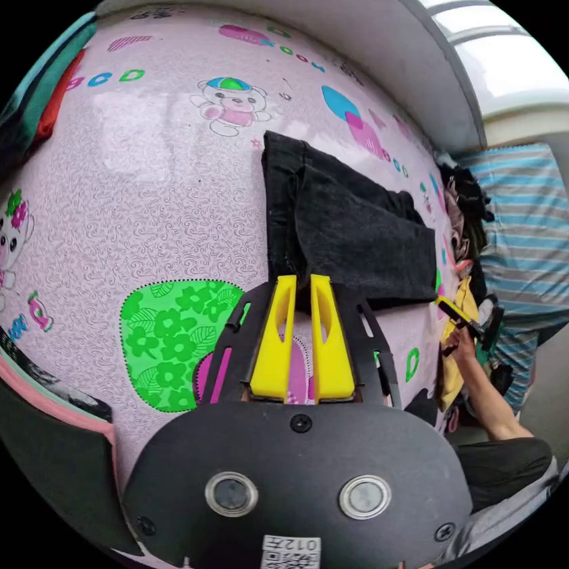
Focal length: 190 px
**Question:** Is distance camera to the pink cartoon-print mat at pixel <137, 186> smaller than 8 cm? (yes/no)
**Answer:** no

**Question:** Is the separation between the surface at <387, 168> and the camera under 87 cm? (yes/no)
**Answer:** yes

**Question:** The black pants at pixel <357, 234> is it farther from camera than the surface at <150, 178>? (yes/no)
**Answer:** yes

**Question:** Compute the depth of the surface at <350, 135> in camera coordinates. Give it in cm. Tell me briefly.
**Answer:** Around 34.6 cm.

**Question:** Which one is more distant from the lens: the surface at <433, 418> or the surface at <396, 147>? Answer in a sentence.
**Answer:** The surface at <396, 147> is the more distant one.

